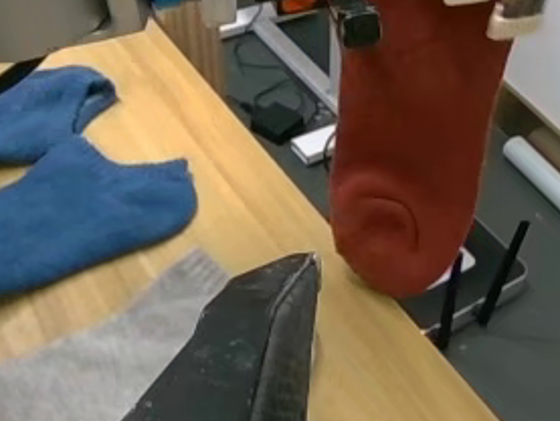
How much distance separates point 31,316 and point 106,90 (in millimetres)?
212

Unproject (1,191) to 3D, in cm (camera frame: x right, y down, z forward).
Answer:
(-16.0, -1.1, 48.7)

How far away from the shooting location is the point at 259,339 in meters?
0.078

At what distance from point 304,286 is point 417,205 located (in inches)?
13.26

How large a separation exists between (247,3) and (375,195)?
0.170 metres

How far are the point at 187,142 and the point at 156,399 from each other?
18.49 inches

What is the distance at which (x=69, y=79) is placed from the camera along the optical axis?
57.1 cm

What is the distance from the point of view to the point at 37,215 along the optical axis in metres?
0.475

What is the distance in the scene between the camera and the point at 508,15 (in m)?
0.316

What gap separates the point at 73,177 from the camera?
1.650 feet

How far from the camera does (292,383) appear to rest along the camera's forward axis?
83 mm

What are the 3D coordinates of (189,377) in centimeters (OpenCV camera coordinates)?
(-0.8, 1.5, 7.5)

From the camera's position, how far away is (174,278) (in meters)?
0.440

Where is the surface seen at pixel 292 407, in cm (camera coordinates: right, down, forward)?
(0.1, 2.0, 8.3)

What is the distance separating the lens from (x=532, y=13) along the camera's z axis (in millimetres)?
317

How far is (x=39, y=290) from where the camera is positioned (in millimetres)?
436
